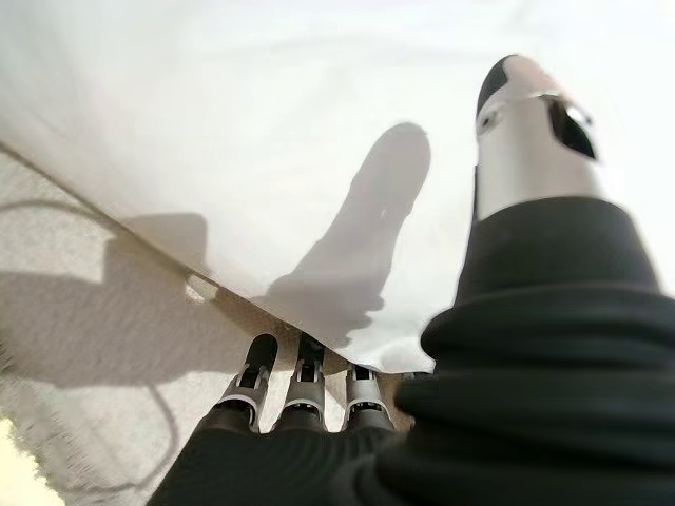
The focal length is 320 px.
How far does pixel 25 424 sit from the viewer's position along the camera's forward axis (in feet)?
0.59

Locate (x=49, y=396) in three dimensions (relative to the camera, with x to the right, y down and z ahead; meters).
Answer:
(-0.155, 0.077, 0.177)

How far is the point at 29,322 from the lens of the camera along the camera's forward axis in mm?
172

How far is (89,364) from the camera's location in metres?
0.18

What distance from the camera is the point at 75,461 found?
0.600 feet

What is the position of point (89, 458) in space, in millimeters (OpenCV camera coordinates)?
(-137, 114, 182)

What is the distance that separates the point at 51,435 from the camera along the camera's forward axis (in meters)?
0.18

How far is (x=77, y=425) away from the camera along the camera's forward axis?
0.18m

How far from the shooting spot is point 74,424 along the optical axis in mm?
180

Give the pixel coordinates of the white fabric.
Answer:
(265,128)

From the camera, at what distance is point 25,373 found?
0.571ft
